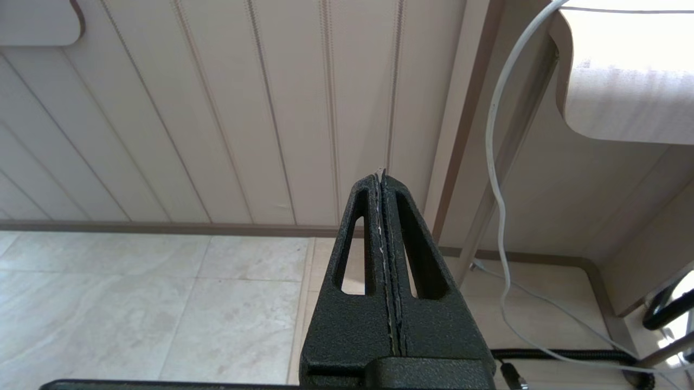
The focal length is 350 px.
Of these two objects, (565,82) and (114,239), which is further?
(114,239)

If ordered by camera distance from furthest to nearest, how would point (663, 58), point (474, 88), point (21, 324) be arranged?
point (21, 324), point (474, 88), point (663, 58)

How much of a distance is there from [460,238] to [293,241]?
0.461 metres

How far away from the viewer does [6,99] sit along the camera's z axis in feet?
2.357

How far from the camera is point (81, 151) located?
81.3cm

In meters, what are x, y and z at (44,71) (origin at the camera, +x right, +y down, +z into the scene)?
(-0.585, -0.251, 0.668)

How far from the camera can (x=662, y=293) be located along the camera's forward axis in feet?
2.450

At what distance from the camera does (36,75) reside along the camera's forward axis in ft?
2.212

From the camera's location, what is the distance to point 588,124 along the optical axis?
258 millimetres

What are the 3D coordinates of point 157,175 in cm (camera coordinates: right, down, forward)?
(-47.1, -6.6, 86.2)

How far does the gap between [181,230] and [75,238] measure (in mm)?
317

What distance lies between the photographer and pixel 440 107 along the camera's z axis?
0.700 meters

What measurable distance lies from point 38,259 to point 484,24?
1235 millimetres

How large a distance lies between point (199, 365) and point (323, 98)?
0.640 metres

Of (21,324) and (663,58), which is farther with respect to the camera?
(21,324)

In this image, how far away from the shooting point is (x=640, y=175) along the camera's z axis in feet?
2.324

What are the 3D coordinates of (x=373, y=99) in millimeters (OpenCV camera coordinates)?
(49, -201, 695)

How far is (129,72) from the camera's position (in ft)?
2.179

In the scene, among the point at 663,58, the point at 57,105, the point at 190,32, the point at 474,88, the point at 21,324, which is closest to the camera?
the point at 663,58

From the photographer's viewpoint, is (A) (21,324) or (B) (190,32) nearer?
(B) (190,32)

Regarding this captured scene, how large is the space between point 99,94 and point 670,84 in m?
0.865

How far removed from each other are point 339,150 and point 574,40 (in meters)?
0.575

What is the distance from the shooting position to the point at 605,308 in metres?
0.844
